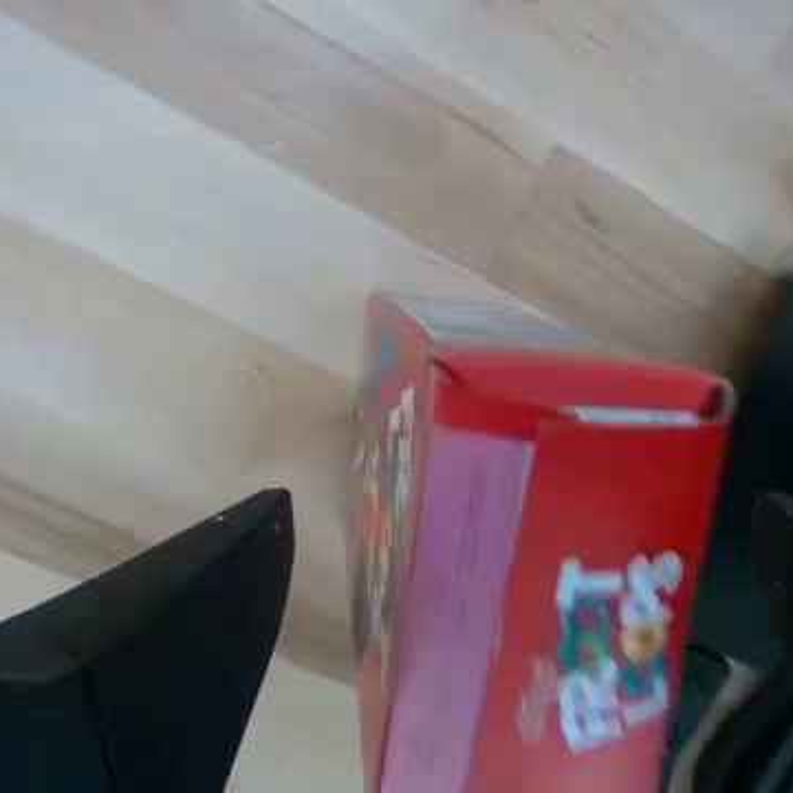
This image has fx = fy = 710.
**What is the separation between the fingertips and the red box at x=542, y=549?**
About 2.1 centimetres.

